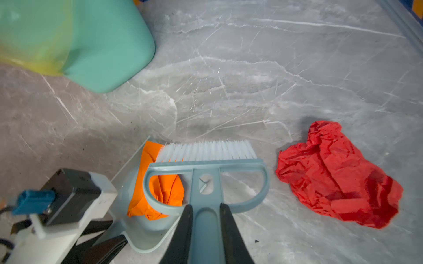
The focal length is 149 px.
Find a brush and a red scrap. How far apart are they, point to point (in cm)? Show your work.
Brush: at (206, 166), depth ≈ 12.0 cm
Red scrap: at (339, 173), depth ≈ 17.0 cm
Offset across the image ≈ 15.4 cm
Depth offset = 17.0 − 12.0 = 5.0 cm
Straight-line distance = √(offset across the image² + depth offset²) = √(15.4² + 5.0²) = 16.2 cm
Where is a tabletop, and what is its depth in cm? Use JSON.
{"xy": [251, 68], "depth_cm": 26.6}
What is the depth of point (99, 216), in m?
0.140
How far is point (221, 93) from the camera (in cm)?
26.5
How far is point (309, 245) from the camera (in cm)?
17.2
